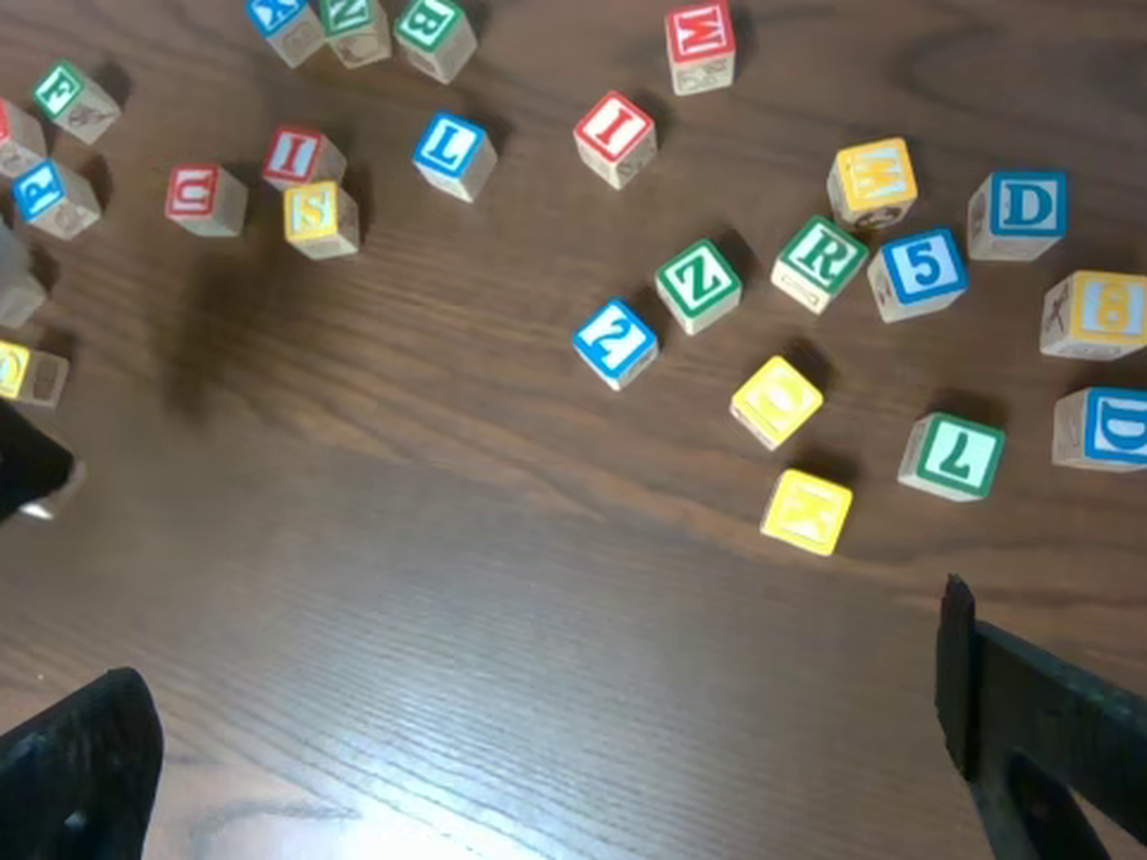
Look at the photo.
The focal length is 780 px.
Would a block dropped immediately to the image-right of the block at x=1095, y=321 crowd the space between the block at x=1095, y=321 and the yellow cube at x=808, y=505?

no

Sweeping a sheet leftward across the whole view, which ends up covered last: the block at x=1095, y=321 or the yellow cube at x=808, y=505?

the yellow cube

